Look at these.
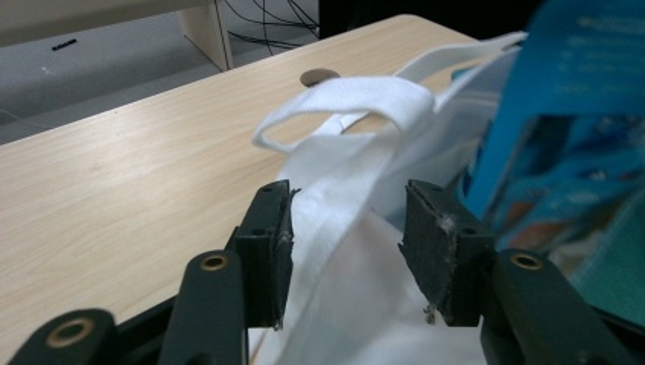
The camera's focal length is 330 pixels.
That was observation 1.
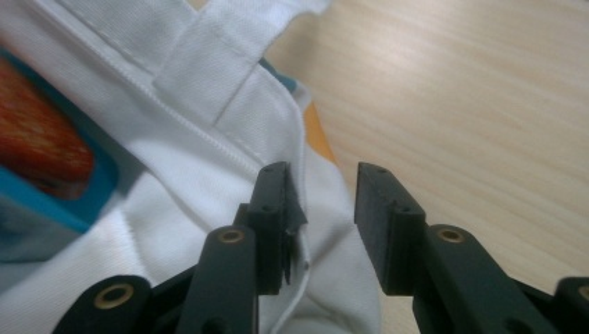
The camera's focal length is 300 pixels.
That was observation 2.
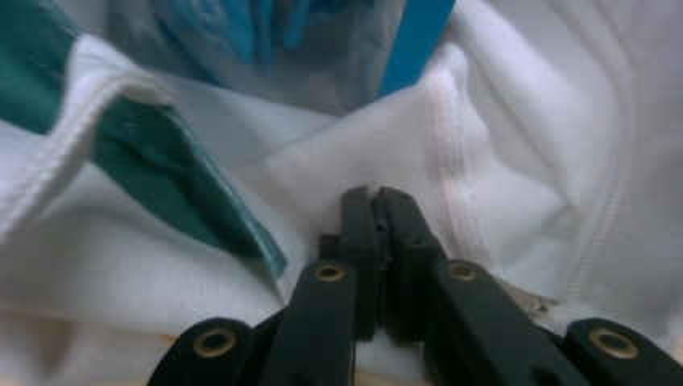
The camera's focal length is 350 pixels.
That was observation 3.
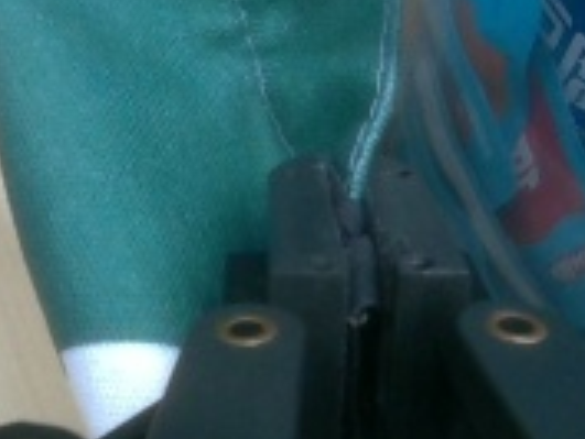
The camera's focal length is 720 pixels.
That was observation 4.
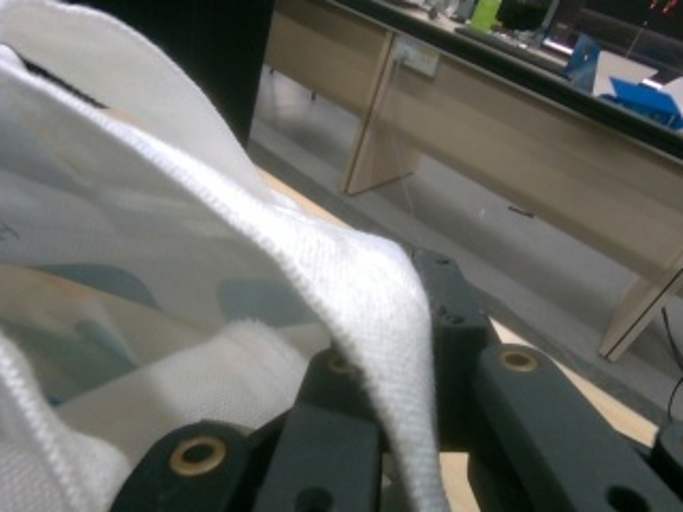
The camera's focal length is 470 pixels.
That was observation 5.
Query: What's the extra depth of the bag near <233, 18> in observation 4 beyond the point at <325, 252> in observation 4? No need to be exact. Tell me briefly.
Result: I'd say 50 mm.
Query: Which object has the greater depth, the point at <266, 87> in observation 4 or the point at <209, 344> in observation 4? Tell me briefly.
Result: The point at <266, 87> in observation 4 is further away.
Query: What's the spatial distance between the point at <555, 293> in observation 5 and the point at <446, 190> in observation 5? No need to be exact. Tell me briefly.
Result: Around 750 mm.
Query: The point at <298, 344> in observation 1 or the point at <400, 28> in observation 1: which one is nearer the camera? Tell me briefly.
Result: The point at <298, 344> in observation 1 is closer.
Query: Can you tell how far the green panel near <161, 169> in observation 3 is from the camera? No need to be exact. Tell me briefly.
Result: It's about 120 mm away.
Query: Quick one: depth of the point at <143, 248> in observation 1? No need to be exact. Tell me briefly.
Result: About 234 mm from the camera.
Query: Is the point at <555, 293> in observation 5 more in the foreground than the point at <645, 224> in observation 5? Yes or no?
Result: no
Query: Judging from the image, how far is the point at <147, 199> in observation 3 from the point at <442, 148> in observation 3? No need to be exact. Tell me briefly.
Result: About 108 mm, straight-line.
